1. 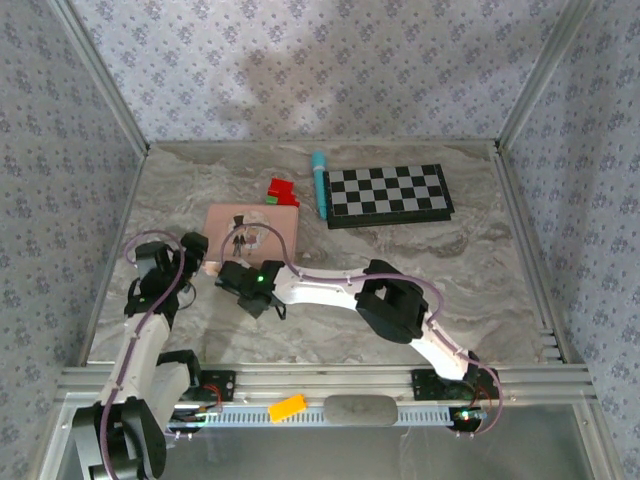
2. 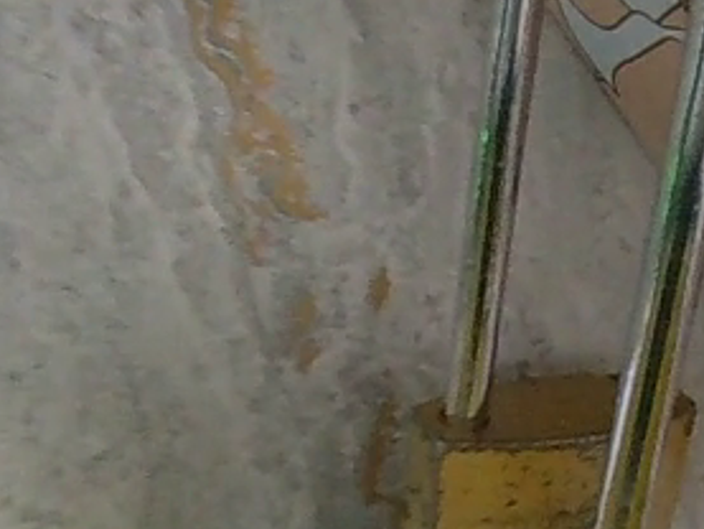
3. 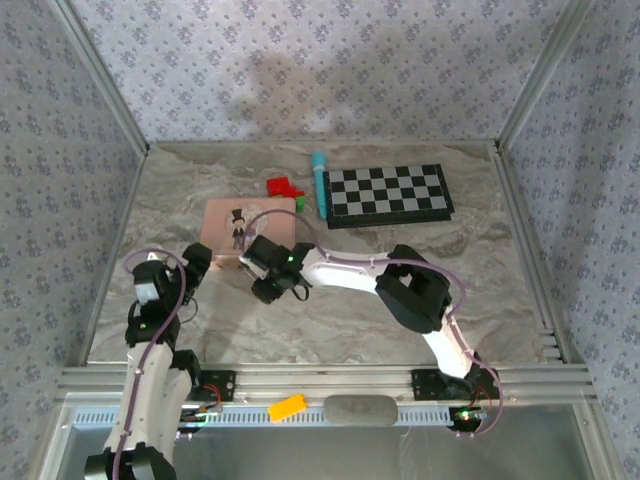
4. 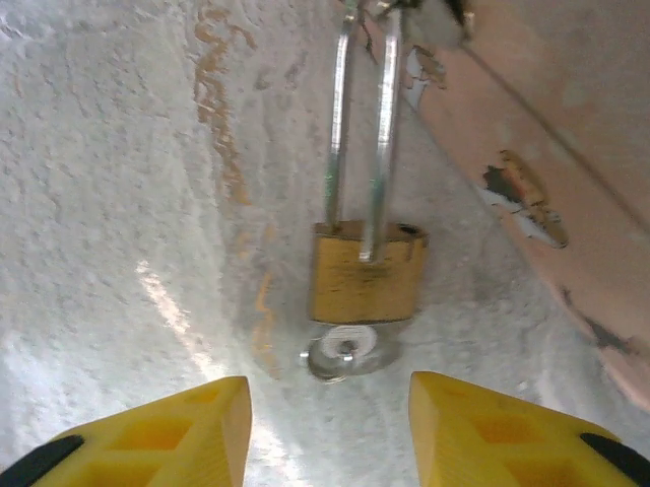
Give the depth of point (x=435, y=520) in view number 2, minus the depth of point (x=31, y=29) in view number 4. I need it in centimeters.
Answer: -3.7cm.
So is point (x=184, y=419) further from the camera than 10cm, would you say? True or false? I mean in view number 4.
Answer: False.
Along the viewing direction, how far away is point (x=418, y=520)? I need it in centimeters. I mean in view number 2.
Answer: Roughly 9.7cm.
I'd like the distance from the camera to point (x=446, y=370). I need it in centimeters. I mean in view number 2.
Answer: Roughly 11.3cm.
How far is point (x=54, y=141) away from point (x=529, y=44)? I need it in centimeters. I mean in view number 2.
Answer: Roughly 5.4cm.
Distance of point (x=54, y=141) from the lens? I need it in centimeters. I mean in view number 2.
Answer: Roughly 11.0cm.
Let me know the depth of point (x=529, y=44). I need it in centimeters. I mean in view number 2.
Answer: Roughly 8.2cm.
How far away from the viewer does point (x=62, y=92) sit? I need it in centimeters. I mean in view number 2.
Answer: Roughly 11.0cm.
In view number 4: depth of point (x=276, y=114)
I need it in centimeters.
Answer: Roughly 12.3cm.
